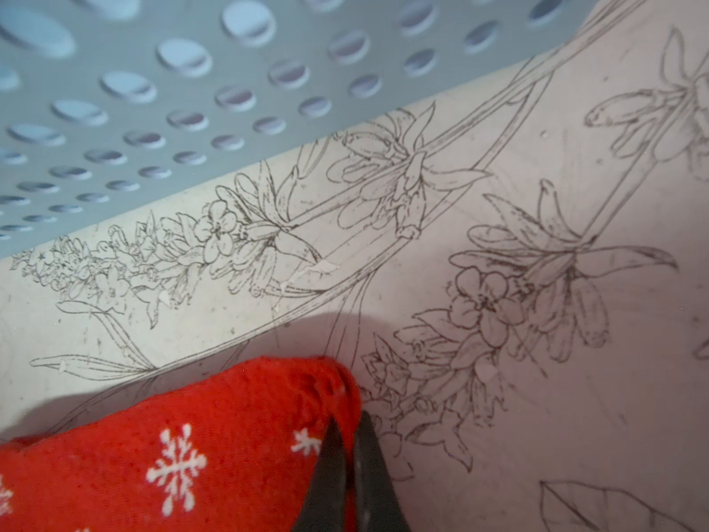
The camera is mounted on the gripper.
The spot at pixel x=555, y=37 appears at a camera distance of 0.081 m.
Between the spot at pixel x=590, y=106 and the spot at pixel x=60, y=117, the distance is 0.135 m.
Straight-line distance, the spot at pixel x=280, y=248 to the spot at pixel x=590, y=33: 0.114 m.
A string stretched from the spot at pixel x=555, y=37 to the spot at pixel x=305, y=337 would measure 0.112 m.
The spot at pixel x=60, y=117 and the spot at pixel x=305, y=337 differ in depth, and the closer of them is the spot at pixel x=60, y=117.
